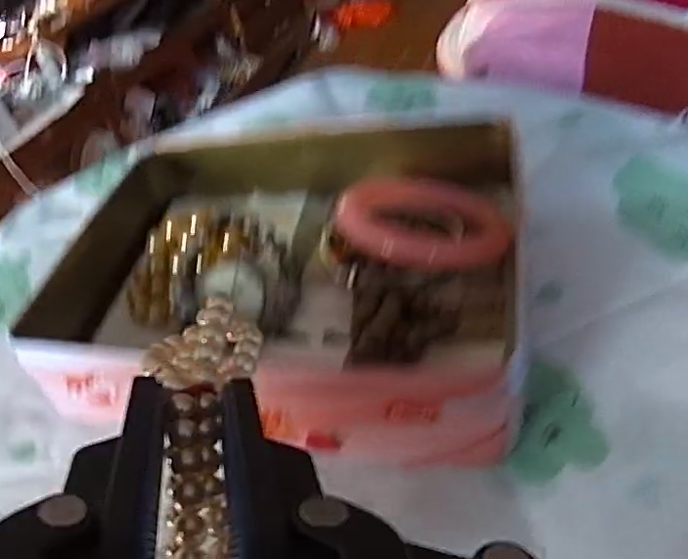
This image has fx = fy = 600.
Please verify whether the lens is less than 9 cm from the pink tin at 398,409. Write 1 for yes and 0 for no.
0
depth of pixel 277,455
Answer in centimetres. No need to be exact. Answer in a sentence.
Pixel 277,455 has a depth from the camera of 9 cm.
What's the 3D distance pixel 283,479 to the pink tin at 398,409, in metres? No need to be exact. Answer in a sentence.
The actual distance between pixel 283,479 and the pink tin at 398,409 is close to 0.09 m.
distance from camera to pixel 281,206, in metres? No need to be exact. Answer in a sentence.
The z-distance from the camera to pixel 281,206 is 0.32 m.
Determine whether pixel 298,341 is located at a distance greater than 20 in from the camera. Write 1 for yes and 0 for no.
0
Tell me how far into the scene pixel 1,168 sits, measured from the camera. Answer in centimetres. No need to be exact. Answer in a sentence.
The depth of pixel 1,168 is 102 cm.
